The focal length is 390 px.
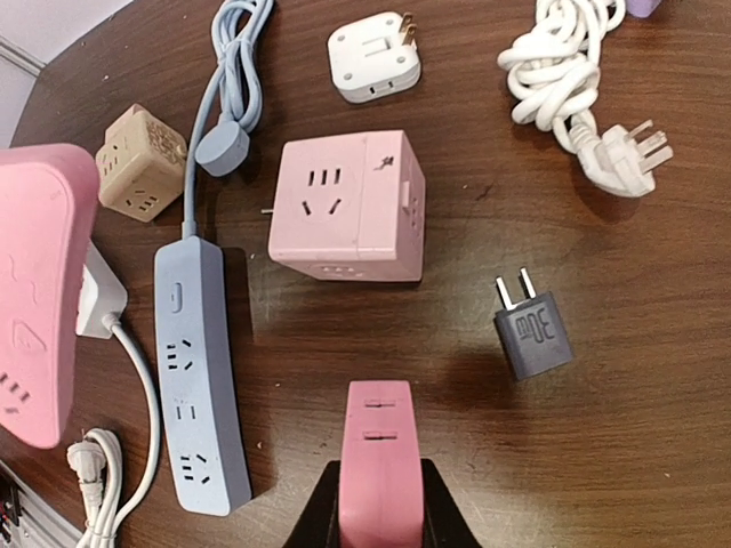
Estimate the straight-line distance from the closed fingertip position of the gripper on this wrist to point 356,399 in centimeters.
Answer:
2.3

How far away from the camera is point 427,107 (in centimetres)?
22.5

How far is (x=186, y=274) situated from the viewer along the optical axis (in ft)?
0.725

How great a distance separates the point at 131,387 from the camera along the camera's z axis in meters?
0.256

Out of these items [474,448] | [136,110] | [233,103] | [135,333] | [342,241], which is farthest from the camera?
[136,110]

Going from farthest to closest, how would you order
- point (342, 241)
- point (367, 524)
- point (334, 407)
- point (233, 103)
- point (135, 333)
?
point (135, 333)
point (233, 103)
point (334, 407)
point (342, 241)
point (367, 524)

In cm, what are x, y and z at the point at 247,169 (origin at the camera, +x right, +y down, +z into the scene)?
(-8.7, -7.2, 25.8)

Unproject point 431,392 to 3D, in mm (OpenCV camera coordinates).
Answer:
(31, 62, 192)

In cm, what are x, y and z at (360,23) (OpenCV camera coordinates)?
(-0.8, -17.6, 23.6)

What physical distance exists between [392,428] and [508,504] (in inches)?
5.28

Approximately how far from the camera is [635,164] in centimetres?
13.9

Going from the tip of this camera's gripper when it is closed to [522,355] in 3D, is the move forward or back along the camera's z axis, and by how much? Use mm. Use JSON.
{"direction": "forward", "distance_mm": 65}

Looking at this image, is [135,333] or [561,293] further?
[135,333]

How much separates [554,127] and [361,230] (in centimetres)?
12.5

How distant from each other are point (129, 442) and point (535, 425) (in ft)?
0.960

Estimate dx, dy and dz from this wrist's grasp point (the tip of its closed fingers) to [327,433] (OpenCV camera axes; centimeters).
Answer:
(-2.6, 3.6, 11.2)

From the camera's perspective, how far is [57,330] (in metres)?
0.104

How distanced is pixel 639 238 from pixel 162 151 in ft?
1.005

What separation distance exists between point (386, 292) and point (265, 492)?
0.146 m

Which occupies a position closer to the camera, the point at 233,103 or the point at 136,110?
the point at 233,103

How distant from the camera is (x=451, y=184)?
211mm

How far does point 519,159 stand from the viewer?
0.202 m

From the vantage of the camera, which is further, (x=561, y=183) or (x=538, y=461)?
(x=561, y=183)

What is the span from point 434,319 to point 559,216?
3.43 inches

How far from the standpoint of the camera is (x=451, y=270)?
0.202 m

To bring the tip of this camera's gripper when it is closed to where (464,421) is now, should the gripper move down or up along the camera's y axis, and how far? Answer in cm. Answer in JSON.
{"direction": "down", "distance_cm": 2.2}

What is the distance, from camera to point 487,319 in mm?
191
